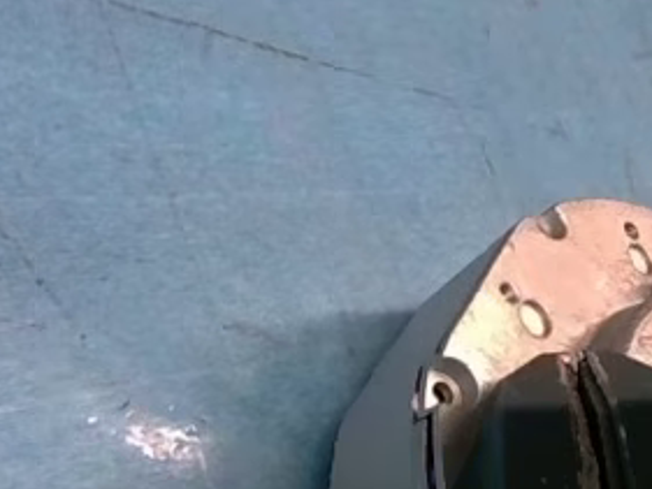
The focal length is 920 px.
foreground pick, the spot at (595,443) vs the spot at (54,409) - the spot at (595,443)
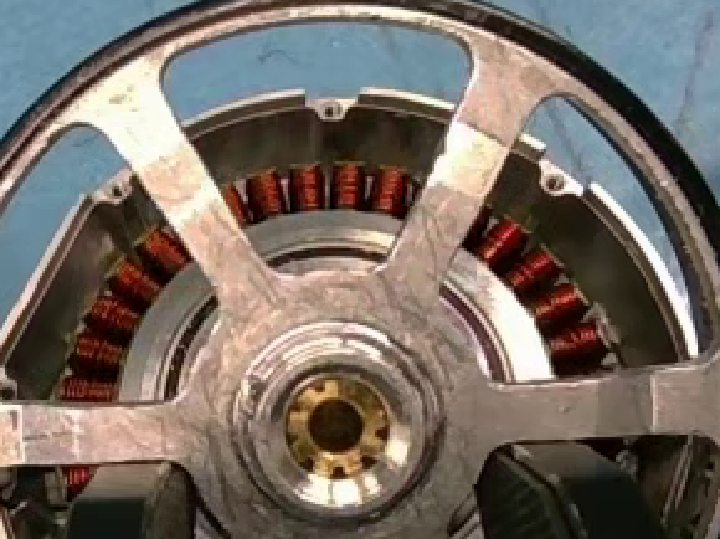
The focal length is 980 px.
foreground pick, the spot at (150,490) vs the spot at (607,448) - the spot at (150,490)
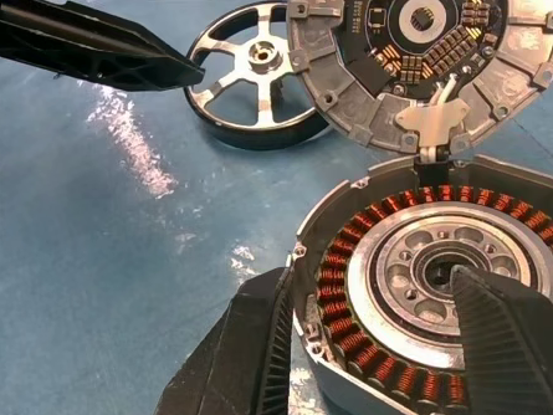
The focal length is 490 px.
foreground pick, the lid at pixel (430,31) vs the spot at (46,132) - the lid at pixel (430,31)
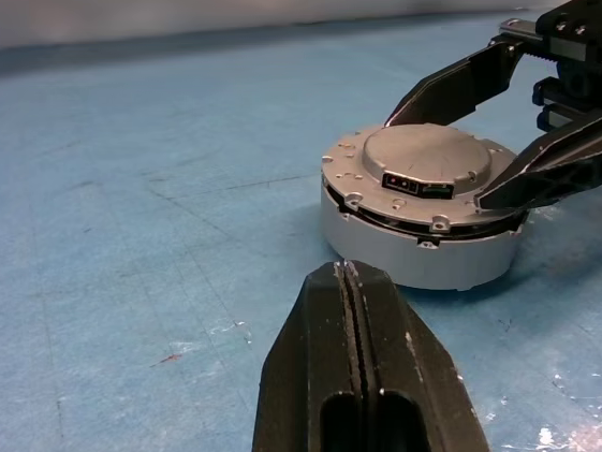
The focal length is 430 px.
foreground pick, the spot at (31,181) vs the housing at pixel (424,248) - the housing at pixel (424,248)
